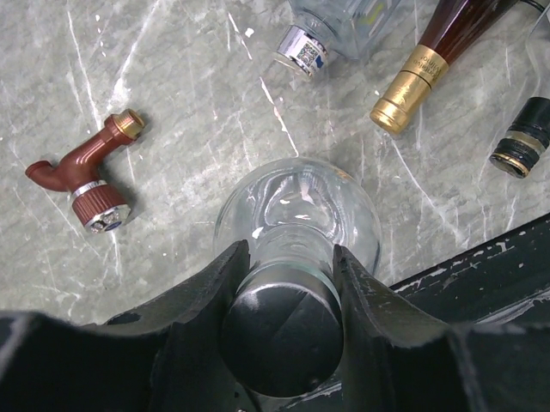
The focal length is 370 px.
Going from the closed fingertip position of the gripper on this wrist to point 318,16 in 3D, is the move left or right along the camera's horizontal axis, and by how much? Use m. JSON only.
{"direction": "right", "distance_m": 0.020}

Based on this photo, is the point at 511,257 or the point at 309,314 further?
the point at 511,257

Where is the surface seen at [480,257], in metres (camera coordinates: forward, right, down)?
(0.321, 0.188, 0.047)

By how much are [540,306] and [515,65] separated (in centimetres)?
21.8

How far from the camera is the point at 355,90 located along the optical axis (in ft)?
1.02

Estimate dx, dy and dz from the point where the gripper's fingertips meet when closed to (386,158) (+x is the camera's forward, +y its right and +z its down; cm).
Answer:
(16.9, 9.0, -6.0)

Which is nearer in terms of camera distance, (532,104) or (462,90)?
(532,104)

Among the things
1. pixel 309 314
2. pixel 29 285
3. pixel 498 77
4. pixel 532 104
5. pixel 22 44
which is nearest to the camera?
pixel 309 314

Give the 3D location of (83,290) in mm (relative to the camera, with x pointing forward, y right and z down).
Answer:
(362, -177, 79)

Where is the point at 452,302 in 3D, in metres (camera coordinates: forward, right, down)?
(0.329, 0.165, 0.090)

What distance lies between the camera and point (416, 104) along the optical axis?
0.881 feet

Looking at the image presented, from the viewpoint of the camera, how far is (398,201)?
1.056 ft

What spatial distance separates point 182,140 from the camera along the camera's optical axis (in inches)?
13.10

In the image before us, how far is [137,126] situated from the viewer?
0.32 m

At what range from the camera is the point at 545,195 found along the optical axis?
0.31m

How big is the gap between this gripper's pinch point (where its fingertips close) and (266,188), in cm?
5.2

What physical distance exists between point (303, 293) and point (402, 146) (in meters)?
0.26

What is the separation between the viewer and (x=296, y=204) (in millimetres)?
184

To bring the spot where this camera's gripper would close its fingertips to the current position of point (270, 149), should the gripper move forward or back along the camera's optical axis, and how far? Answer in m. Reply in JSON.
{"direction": "forward", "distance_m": 0.178}

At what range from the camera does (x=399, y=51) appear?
0.30m

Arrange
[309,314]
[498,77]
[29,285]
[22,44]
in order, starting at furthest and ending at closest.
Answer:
[29,285] → [22,44] → [498,77] → [309,314]

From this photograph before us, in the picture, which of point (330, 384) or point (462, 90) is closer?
point (462, 90)

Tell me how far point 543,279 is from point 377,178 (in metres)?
0.18

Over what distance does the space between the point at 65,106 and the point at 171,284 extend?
182 mm

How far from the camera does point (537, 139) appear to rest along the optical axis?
0.778 ft

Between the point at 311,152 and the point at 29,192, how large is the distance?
25.6 cm

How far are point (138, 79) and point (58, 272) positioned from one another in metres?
0.19
